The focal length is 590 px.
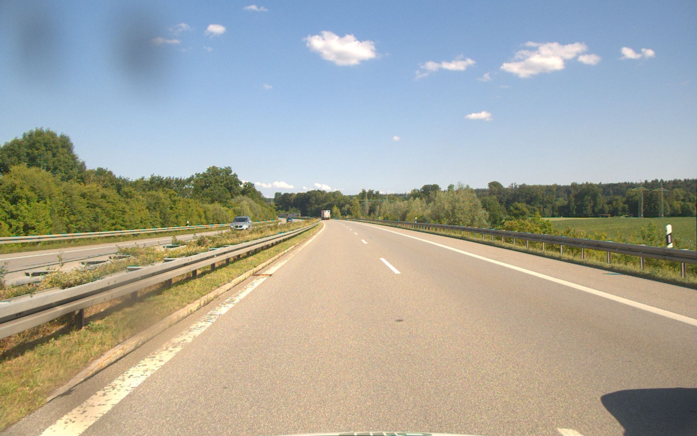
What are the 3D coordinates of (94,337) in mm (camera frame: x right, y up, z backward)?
(-3071, -1381, -6924)

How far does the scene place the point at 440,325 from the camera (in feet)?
27.2

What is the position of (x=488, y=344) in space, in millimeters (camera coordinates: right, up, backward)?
(1632, -1501, -7108)

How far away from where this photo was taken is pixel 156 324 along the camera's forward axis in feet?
26.3

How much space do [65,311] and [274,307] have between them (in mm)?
4271

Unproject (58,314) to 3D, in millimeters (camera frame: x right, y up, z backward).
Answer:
(-3122, -1007, -6187)

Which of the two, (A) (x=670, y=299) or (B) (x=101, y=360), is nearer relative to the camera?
(B) (x=101, y=360)

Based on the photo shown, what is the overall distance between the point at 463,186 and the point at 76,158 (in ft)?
153

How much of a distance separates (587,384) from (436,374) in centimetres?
141

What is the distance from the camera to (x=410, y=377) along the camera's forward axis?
5637 millimetres

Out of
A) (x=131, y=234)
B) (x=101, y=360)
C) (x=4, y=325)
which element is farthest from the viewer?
(x=131, y=234)

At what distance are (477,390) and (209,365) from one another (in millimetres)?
2758

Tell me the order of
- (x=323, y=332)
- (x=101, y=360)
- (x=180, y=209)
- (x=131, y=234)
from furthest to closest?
(x=180, y=209) > (x=131, y=234) > (x=323, y=332) > (x=101, y=360)

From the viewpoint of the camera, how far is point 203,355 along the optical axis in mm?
6555

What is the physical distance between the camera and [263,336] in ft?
25.1

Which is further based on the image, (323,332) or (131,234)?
(131,234)

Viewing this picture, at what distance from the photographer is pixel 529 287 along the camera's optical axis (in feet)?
41.8

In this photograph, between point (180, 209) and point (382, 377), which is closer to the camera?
point (382, 377)

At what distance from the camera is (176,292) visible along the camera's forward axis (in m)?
10.7

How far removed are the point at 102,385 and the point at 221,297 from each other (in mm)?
6049

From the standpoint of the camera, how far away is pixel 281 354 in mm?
6558

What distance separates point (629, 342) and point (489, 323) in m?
1.95

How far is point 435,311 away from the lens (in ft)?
31.8
